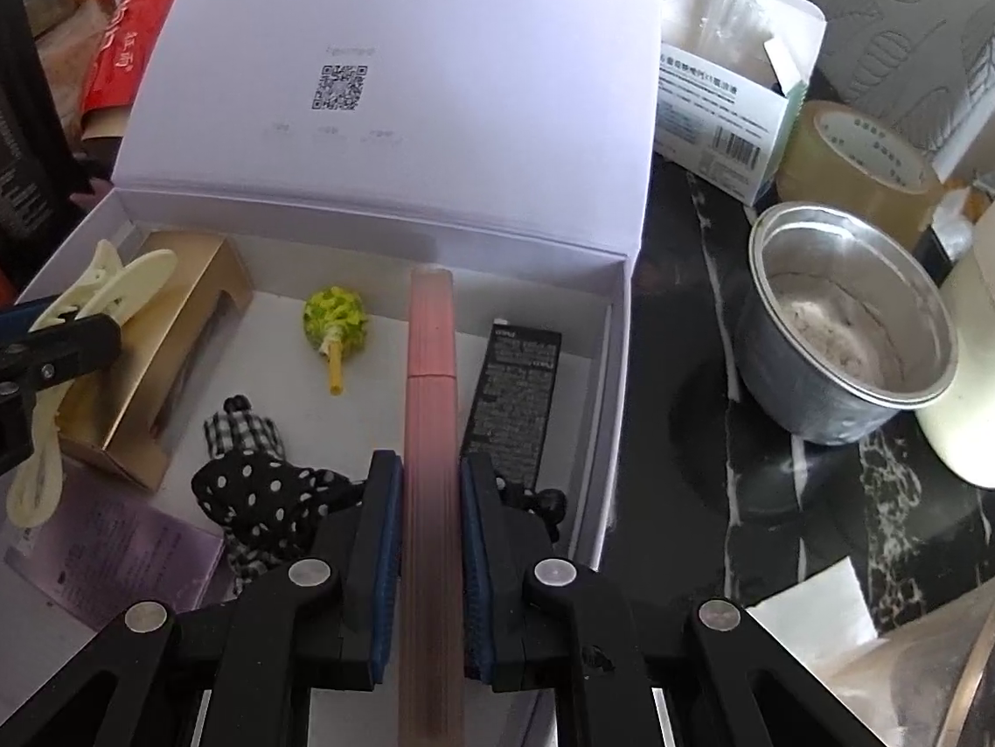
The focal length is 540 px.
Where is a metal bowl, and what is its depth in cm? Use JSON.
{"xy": [843, 324], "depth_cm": 19.1}
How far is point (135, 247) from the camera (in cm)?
22.9
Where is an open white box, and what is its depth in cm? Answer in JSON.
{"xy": [618, 340], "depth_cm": 14.5}
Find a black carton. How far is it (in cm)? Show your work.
Position in the image: (518, 396)
Endpoints: (473, 398), (550, 412)
Span in the image = sqrt((550 - 473)^2 + (412 - 398)^2) = 78 px
Real span: about 2.5 cm
Depth = focal length * real span / span in the image = 540 * 2.5 / 78 = 17.3 cm
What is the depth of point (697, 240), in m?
0.246
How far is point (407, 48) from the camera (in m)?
0.178
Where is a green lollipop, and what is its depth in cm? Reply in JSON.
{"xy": [336, 321], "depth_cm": 19.5}
